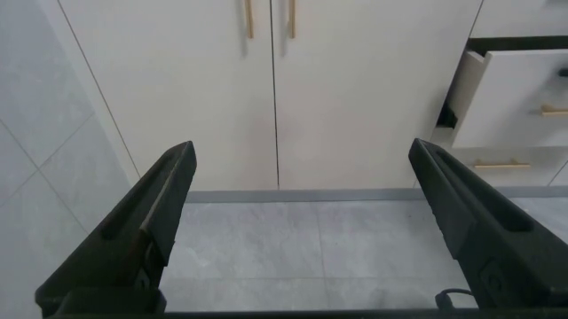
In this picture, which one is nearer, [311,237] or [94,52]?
[94,52]

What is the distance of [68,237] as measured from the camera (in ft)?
1.997

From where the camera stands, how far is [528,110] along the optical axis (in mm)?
656

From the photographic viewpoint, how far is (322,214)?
3.252 ft

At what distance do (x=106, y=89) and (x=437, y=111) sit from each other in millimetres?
813

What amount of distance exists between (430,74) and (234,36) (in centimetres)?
45.4

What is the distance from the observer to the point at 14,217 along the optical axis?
484mm

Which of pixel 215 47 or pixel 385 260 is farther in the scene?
pixel 385 260

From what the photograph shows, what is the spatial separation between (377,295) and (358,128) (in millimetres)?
470

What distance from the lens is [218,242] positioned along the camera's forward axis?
91.8 centimetres

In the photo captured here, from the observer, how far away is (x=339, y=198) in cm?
102.8

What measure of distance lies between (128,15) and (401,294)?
952 mm

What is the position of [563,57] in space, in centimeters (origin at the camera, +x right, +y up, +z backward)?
(55.6, 21.2, -57.0)

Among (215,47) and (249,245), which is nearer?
(215,47)

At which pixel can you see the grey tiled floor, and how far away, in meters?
[293, 252], 0.895 meters

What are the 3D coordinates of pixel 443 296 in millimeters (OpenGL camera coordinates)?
(427, -359, -766)

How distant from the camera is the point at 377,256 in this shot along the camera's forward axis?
885 mm

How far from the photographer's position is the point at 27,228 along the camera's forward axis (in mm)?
506
